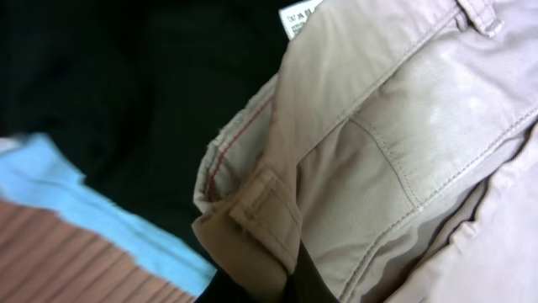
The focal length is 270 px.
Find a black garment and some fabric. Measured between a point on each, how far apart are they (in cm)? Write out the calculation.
Black garment: at (131, 74), depth ≈ 12.5 cm
Fabric: at (350, 158), depth ≈ 11.5 cm
Offset across the image ≈ 10.5 cm
Depth offset = 12.5 - 11.5 = 1.0 cm
Total distance = sqrt(offset across the image^2 + depth offset^2) = sqrt(10.5^2 + 1.0^2) = 10.5 cm
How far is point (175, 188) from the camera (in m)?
0.14
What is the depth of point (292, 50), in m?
0.12
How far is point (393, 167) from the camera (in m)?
0.11
